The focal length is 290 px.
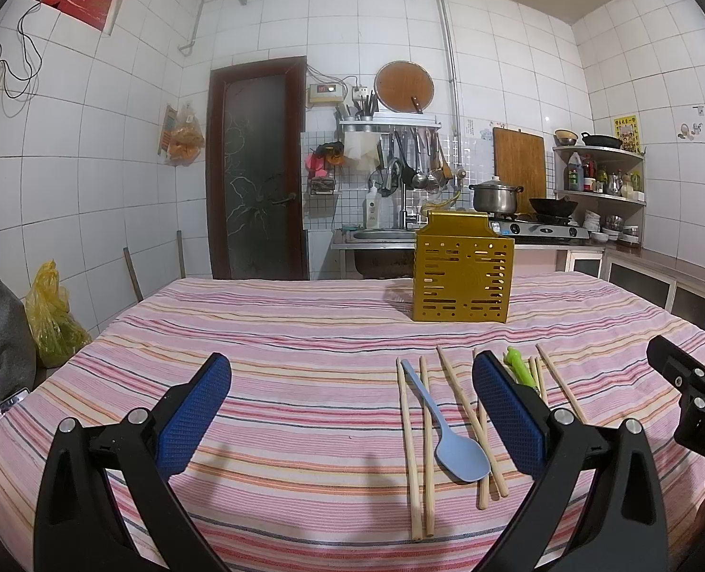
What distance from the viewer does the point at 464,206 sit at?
1670 millimetres

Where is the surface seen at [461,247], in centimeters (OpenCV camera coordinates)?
(15.8, -5.4, 40.1)

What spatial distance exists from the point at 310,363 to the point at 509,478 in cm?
23.9

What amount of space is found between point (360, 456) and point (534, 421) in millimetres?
165

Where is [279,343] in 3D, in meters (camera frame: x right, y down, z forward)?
(-0.094, 0.074, 0.368)

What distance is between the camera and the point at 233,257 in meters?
1.802

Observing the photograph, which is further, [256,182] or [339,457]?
[256,182]

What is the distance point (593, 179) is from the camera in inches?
55.81

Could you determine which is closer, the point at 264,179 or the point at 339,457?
the point at 339,457

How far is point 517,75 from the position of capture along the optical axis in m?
1.442

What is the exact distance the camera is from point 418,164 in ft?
5.112

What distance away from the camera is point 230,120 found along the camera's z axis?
153.9cm

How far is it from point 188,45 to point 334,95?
1.180m

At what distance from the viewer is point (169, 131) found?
4.559 feet

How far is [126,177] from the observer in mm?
1111

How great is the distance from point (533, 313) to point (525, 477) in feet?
1.112

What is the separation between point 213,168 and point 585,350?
197.1 centimetres

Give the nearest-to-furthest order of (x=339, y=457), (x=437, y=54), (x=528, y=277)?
(x=339, y=457) < (x=528, y=277) < (x=437, y=54)

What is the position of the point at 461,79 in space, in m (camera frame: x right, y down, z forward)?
(0.720, -1.337, 1.467)

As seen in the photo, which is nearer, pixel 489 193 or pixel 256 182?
pixel 489 193

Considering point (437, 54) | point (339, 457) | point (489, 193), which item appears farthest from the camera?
point (437, 54)

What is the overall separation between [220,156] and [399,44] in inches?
54.32

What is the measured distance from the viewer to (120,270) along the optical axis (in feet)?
3.742
